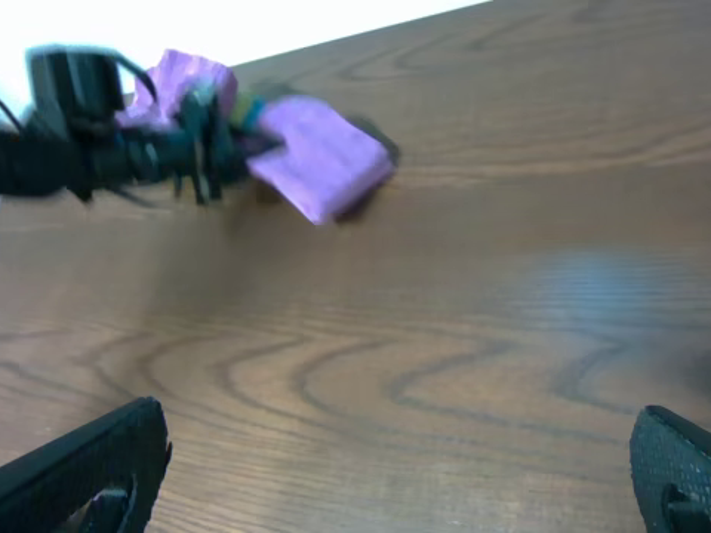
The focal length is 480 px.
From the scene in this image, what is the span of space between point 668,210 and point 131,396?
1.840 ft

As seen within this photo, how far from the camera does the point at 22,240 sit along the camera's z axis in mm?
843

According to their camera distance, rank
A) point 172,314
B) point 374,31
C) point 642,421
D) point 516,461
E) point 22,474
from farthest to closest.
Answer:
point 374,31, point 172,314, point 516,461, point 642,421, point 22,474

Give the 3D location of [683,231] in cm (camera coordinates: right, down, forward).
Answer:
(26.9, -2.9, 37.1)

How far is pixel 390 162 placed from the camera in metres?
0.551

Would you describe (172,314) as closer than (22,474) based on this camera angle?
No

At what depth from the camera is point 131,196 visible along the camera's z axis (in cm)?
77.3

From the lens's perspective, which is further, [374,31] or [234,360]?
[374,31]

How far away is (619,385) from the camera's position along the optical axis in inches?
13.07

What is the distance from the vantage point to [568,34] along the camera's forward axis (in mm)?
560

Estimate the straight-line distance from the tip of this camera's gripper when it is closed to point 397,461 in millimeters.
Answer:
304

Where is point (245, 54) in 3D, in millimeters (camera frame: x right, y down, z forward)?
(-196, -383, 878)

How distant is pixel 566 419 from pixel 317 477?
0.202m

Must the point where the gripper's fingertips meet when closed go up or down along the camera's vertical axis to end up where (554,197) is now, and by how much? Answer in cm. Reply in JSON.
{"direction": "up", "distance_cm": 10.0}

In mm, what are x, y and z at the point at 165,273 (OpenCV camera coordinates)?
(-240, 8, 630)

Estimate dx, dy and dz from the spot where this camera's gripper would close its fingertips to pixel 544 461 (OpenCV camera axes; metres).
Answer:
(0.126, 0.103, 0.233)

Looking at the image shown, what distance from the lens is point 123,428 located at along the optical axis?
0.085m

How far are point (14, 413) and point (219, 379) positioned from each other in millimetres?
298

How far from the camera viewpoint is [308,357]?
46.4 cm

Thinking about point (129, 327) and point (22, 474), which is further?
point (129, 327)

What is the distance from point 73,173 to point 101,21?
0.638 metres

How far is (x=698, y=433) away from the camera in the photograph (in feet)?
0.246

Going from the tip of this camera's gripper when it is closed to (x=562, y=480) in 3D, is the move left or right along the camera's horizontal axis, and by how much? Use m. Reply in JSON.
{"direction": "right", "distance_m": 0.134}

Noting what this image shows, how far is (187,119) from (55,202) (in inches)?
20.39

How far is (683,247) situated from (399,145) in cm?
32.6

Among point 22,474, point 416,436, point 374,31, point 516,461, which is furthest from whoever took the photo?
point 374,31

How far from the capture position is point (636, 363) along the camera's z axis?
0.335 metres
